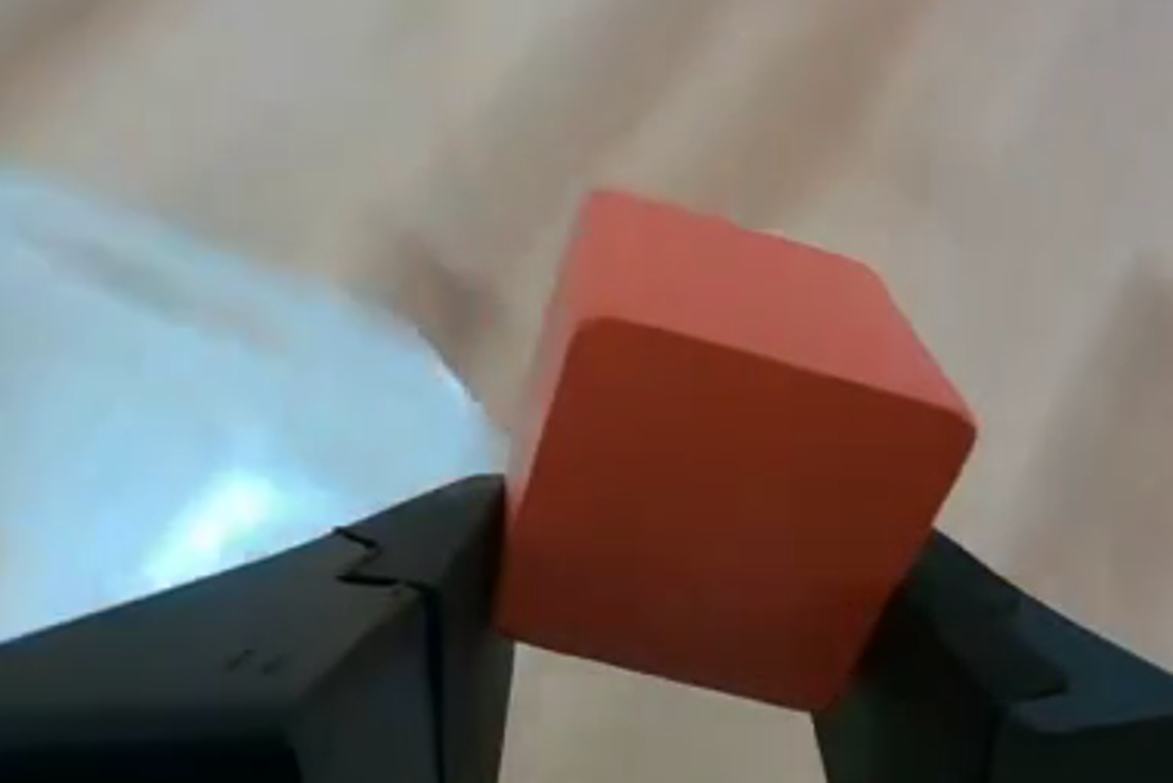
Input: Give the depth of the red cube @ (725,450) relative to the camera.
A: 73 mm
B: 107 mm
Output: A
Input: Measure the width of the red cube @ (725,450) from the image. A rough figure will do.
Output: 30 mm
